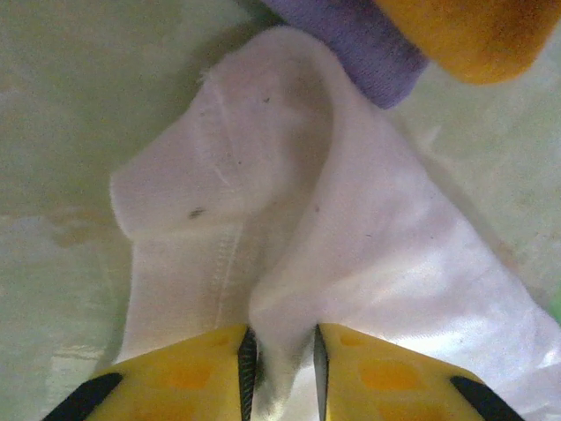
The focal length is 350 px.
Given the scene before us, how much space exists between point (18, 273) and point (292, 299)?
6.2cm

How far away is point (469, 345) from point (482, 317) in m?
0.016

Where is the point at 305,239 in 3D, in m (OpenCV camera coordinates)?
(0.006, 0.007, 0.088)

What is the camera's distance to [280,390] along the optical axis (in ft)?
0.339

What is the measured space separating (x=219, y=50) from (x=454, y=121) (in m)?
0.072

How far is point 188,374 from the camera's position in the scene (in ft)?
0.213

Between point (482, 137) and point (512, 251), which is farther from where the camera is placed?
point (512, 251)

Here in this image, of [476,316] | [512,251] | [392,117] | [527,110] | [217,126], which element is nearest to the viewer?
[217,126]

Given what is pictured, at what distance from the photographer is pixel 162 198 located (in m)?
0.071

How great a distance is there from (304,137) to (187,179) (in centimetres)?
2.7

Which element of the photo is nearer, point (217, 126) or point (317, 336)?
point (217, 126)

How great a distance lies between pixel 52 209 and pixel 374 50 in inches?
2.68

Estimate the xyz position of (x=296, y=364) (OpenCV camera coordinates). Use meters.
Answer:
(0.005, 0.044, 0.099)

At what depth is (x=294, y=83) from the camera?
7.0 centimetres

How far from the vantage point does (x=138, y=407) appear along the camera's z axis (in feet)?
0.183

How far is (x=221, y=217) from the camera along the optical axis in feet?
0.260

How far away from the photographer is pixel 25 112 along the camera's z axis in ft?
0.188

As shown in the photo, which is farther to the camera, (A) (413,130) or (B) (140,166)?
(A) (413,130)

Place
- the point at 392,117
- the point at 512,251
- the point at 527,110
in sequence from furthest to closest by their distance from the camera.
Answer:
the point at 512,251
the point at 527,110
the point at 392,117

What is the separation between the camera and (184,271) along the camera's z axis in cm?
8.8

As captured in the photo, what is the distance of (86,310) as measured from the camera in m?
0.082

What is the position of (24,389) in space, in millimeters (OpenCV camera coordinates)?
(-64, 45, 86)

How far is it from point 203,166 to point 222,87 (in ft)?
0.051
